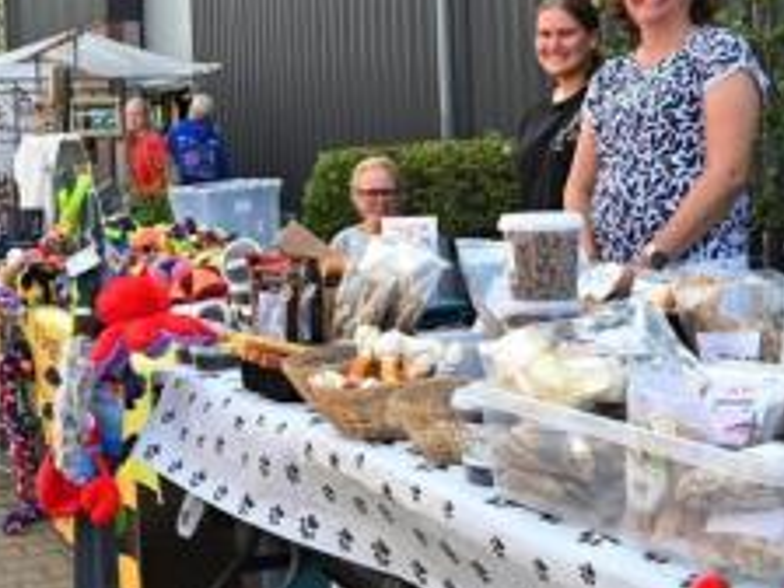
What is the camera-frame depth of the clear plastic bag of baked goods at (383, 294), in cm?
291.4
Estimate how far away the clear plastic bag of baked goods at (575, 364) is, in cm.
200.0
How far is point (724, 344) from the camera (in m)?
2.088
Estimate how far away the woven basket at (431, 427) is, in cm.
225.6
